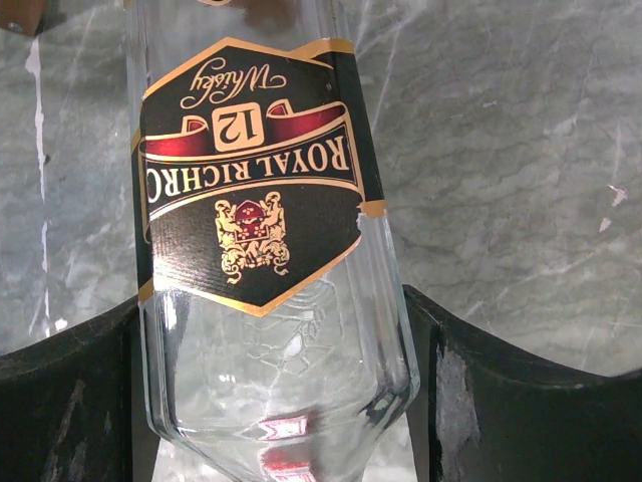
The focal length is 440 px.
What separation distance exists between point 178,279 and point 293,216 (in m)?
0.030

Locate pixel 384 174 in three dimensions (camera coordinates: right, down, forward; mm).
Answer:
(34, -36, 236)

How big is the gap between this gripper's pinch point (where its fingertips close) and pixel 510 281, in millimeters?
135

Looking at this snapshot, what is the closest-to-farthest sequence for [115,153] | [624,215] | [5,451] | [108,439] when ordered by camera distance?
[5,451] < [108,439] < [624,215] < [115,153]

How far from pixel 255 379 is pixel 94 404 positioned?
0.033 metres

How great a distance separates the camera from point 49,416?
70 millimetres

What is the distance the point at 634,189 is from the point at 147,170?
231mm

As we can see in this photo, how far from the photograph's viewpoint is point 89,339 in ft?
0.297

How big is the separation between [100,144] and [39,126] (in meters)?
0.044

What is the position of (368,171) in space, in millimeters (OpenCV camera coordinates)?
(11, -17, 106)

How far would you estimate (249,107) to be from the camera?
0.347 feet

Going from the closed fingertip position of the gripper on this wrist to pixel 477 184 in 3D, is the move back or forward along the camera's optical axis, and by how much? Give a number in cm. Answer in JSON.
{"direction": "forward", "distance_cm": 8.1}

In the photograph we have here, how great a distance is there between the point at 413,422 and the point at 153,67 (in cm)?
11.7

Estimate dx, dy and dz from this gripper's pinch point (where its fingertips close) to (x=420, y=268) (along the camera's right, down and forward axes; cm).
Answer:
(6.3, -0.3, 8.5)

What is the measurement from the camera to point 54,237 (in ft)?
0.854

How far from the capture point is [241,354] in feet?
0.321

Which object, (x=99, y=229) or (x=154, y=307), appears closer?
(x=154, y=307)

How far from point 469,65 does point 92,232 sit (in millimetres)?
234

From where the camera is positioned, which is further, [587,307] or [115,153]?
[115,153]

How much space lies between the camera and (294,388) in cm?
9.8

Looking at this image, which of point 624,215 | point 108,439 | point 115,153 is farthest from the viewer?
point 115,153

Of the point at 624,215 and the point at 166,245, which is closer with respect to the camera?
the point at 166,245

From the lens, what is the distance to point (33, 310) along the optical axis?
0.263 m

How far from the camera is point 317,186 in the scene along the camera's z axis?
103 mm

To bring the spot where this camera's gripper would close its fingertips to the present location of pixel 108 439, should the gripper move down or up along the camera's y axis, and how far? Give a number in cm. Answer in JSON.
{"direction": "down", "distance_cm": 2.4}

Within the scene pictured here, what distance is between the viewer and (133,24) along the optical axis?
0.372 feet

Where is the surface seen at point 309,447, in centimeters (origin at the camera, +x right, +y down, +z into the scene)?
(-0.3, 4.8, 10.1)
